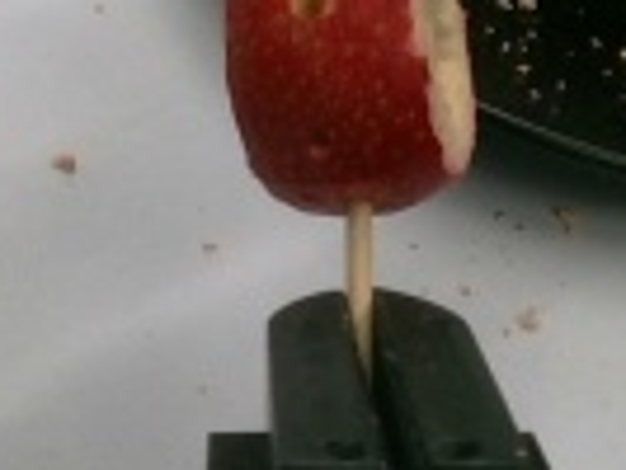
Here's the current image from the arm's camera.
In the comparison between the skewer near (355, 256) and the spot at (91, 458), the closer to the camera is the skewer near (355, 256).
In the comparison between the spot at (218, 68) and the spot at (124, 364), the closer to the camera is the spot at (124, 364).
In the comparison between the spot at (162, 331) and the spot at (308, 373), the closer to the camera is the spot at (308, 373).
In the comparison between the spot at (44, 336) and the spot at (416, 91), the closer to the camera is the spot at (416, 91).
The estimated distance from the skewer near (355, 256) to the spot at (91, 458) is 7.0 centimetres.
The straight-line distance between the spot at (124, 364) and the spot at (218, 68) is 7.8 centimetres.
